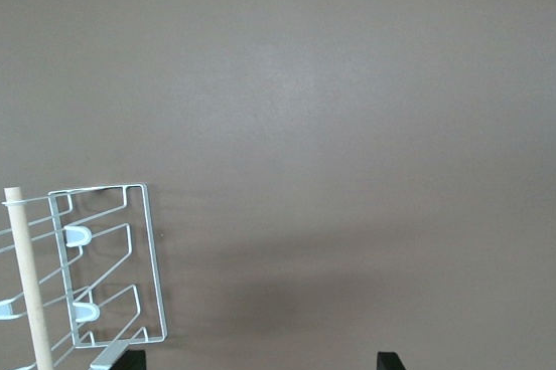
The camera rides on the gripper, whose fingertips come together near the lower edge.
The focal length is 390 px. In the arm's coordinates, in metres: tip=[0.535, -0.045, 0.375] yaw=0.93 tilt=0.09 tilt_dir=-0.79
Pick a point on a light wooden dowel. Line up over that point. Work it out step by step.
Light wooden dowel: pixel (13, 193)
Spot straight below the gripper: (284, 208)
Gap right in the image ~ -0.249 m
Gap up in the image ~ 0.048 m
Image right, in the arm's axes = (cos(yaw), sin(yaw)) = (cos(0.93), sin(0.93)) = (0.598, 0.802)
Image up, in the arm's axes = (-sin(yaw), cos(yaw)) = (-0.802, 0.598)
Move = gap right * image right + gap up * image up = -0.249 * (0.598, 0.802) + 0.048 * (-0.802, 0.598) = (-0.187, -0.171) m
New position = tip + move = (0.535, -0.045) + (-0.187, -0.171) = (0.348, -0.216) m
Distance to move = sqrt((-0.187)**2 + (-0.171)**2) = 0.253 m
Lined up to begin with (within 0.02 m)? 0.253 >= 0.02, so no
